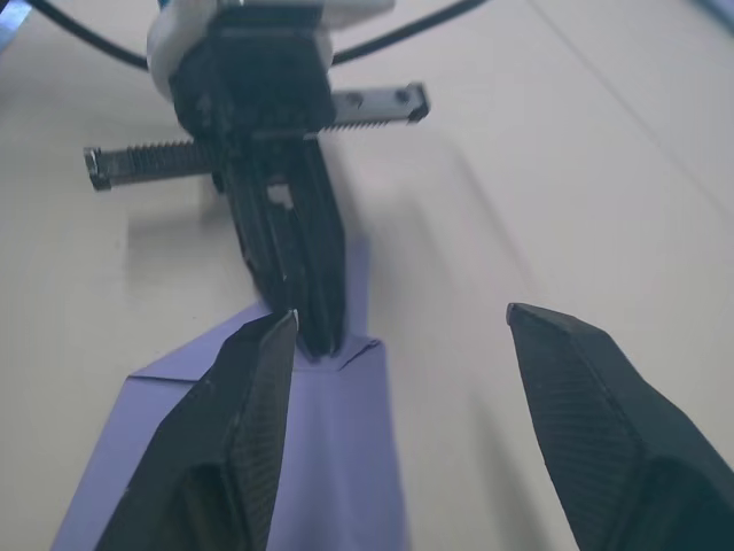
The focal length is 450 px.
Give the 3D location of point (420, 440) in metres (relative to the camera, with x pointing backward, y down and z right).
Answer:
(-0.146, 0.055, 0.017)

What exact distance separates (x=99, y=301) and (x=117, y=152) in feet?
0.170

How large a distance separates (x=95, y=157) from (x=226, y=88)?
0.053 metres

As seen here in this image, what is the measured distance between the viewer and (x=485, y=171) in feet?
0.764

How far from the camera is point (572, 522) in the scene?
0.071 m

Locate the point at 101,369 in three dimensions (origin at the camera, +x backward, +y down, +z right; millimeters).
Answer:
(-142, 31, -85)

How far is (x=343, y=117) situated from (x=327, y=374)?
8.7 centimetres

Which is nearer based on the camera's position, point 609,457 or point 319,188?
point 609,457

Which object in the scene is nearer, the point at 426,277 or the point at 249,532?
the point at 249,532

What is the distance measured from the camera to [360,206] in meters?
0.202

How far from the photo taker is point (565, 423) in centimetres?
7.3

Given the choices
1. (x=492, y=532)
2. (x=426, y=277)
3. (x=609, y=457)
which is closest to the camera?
(x=609, y=457)

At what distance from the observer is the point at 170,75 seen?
14.6 cm

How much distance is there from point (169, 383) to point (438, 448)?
0.293ft

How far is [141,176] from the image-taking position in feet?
0.507

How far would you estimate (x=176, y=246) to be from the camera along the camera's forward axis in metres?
0.172

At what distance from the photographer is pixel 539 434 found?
85mm

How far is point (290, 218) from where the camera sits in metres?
0.149

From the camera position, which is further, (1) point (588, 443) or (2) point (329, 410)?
(2) point (329, 410)

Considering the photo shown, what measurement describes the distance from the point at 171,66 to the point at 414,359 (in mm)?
127

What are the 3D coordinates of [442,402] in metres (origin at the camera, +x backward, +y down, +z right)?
(-0.155, 0.045, 0.026)

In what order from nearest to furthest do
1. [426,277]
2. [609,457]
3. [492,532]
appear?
1. [609,457]
2. [492,532]
3. [426,277]

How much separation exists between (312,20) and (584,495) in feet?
0.441
